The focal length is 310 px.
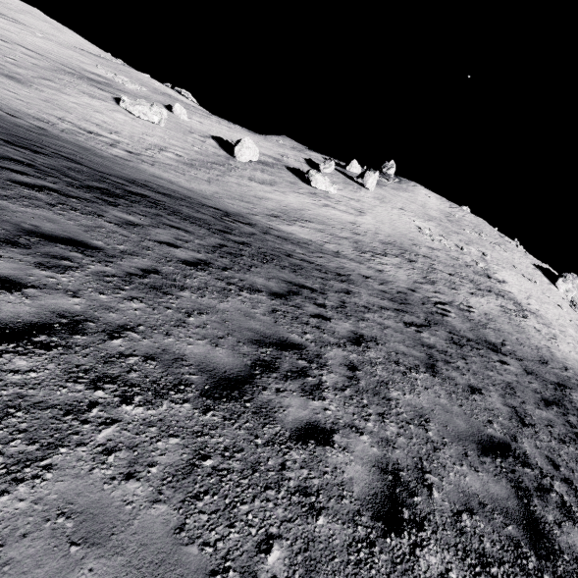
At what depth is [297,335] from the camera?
605 centimetres

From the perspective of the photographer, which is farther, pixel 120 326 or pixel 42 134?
pixel 42 134

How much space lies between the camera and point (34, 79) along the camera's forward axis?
76.7 feet

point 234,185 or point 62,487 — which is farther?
point 234,185

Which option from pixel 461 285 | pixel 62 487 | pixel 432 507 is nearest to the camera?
pixel 62 487

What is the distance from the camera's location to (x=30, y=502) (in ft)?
6.35

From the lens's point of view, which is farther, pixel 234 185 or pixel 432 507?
pixel 234 185

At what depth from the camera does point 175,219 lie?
33.4 feet

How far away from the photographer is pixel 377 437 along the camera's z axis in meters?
4.17

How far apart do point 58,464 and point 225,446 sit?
1.30 metres

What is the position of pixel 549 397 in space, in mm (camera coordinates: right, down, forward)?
(8117, 3402, 9782)

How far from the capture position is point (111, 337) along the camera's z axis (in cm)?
368

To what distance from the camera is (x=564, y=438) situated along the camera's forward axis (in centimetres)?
725

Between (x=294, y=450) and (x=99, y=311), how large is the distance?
2957 mm

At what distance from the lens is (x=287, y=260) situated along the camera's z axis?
38.5 ft

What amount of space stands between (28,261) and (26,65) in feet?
103

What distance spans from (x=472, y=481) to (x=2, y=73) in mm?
32386

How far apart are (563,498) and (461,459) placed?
1909 mm

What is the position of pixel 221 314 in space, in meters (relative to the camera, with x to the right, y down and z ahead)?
(-1.18, 0.44, 5.45)

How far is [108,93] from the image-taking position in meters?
28.4

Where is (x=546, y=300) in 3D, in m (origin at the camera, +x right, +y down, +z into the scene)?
(31.44, 1.44, 38.45)

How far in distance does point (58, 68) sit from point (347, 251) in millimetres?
30431

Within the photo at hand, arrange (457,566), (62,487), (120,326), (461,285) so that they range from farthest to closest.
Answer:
(461,285), (120,326), (457,566), (62,487)
